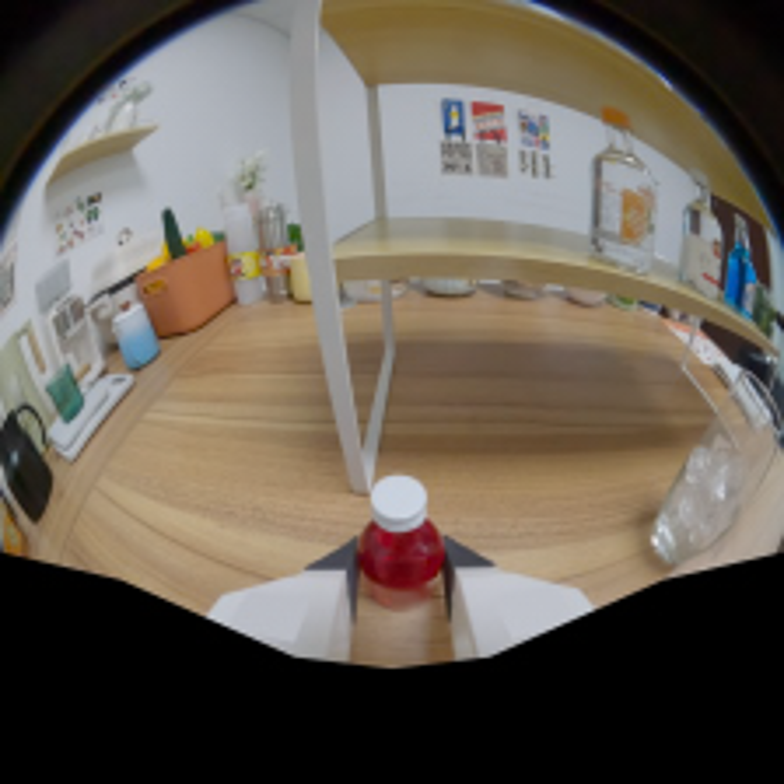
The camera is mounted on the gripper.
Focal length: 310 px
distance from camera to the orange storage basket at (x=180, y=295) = 439 millimeters
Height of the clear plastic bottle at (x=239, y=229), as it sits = 205 millimeters
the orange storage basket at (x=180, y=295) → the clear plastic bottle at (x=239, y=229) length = 172 millimeters
